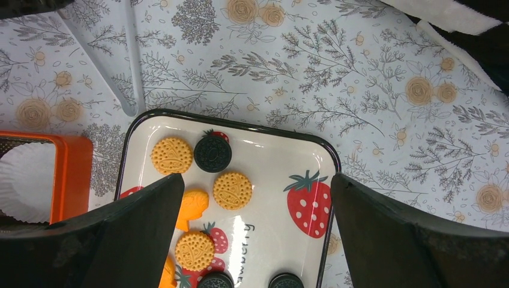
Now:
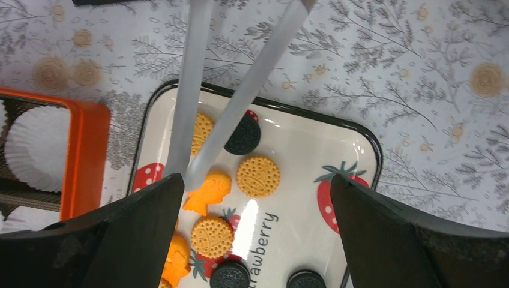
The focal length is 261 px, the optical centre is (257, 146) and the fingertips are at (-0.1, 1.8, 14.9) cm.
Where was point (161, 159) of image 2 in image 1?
[142, 182]
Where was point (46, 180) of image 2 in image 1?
[32, 213]
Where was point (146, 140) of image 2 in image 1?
[127, 166]
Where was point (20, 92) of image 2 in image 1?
[4, 132]
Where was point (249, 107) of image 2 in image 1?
[220, 129]
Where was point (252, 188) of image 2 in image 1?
[228, 201]
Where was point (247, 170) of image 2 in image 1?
[222, 186]
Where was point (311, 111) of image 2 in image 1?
[275, 129]
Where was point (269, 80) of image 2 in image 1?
[235, 104]
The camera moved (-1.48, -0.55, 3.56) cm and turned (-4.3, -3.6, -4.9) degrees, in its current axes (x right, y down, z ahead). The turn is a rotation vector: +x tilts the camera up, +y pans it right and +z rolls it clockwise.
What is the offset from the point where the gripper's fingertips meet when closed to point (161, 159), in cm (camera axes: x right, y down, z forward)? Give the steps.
In image 1: (142, 182)
Lens distortion: small
Corrected for the turn = (142, 182) rotated by (4.3, 3.6, 4.9) degrees = (160, 153)
Parallax in y = 153 − 159 = -6 px, too small to triangulate
Depth ≈ 29.7 cm
Right of the camera = (x − centre x) × depth ÷ focal length = (161 − 257) × 29.7 ÷ 261 = -10.9 cm
Down from the camera = (y − centre y) × depth ÷ focal length = (159 − 146) × 29.7 ÷ 261 = 1.5 cm
From the fingertips = (right, down, depth) − fingertips = (-10.9, 1.5, 29.7) − (-0.1, 1.8, 14.9) = (-10.8, -0.3, 14.8) cm
Would the fingertips close on that exact spot? no
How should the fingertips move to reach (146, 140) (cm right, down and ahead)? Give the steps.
In image 1: (127, 166)
Lens distortion: small
Corrected for the turn = (127, 166) rotated by (4.3, 3.6, 4.9) degrees = (147, 136)
Parallax in y = 136 − 140 = -4 px, too small to triangulate
Depth ≈ 28.5 cm
Right of the camera = (x − centre x) × depth ÷ focal length = (146 − 257) × 28.5 ÷ 261 = -12.1 cm
Down from the camera = (y − centre y) × depth ÷ focal length = (140 − 146) × 28.5 ÷ 261 = -0.7 cm
From the fingertips = (right, down, depth) − fingertips = (-12.1, -0.7, 28.5) − (-0.1, 1.8, 14.9) = (-12.0, -2.5, 13.6) cm
Would the fingertips close on that exact spot? no
